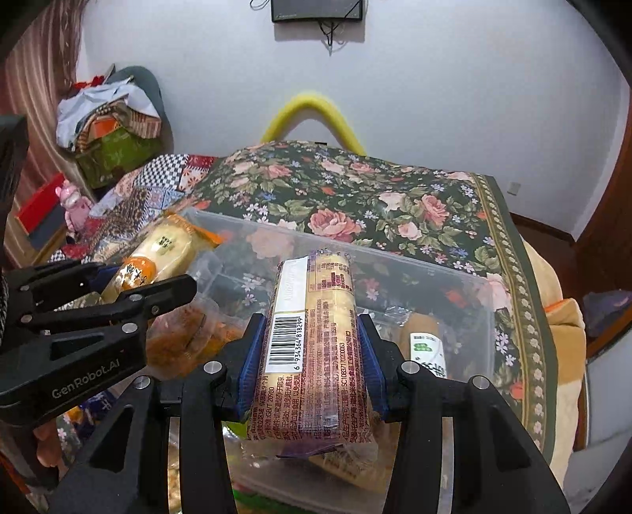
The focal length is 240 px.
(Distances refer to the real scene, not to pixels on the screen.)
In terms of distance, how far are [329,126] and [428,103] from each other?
52.8cm

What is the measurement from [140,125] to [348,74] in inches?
44.51

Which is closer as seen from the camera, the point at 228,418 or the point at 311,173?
the point at 228,418

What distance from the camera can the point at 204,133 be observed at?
1.223 m

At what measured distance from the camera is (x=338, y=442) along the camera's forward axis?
67 mm

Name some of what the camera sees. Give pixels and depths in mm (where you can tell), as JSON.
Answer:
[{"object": "purple-printed cracker sleeve", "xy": [316, 348], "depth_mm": 93}, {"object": "green-labelled packet", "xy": [427, 348], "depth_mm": 135}, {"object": "clear plastic bin", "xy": [488, 316]}]

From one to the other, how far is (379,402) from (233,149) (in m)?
1.497

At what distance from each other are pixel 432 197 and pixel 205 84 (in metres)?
1.319

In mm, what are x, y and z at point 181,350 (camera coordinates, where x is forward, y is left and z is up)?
(142, 86, -59)

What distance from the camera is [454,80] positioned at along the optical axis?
0.754m

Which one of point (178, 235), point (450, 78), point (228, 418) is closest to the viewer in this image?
point (228, 418)

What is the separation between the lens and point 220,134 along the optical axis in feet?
4.024

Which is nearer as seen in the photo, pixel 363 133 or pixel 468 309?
pixel 468 309

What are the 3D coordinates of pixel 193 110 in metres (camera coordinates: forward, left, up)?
(1.108, 0.671, 0.889)

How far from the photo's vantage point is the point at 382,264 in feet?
0.527

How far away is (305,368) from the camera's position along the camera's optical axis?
8.7 centimetres

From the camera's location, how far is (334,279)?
0.123 m

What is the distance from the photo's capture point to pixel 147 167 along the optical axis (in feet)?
2.283
